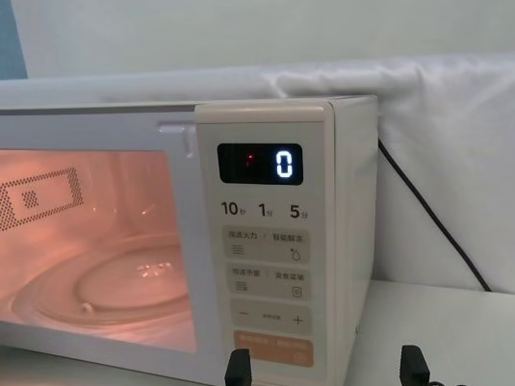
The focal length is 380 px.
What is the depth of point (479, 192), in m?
0.471
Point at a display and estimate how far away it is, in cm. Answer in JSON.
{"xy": [253, 164], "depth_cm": 22.3}
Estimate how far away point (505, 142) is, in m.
0.441
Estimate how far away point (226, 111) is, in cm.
21.8
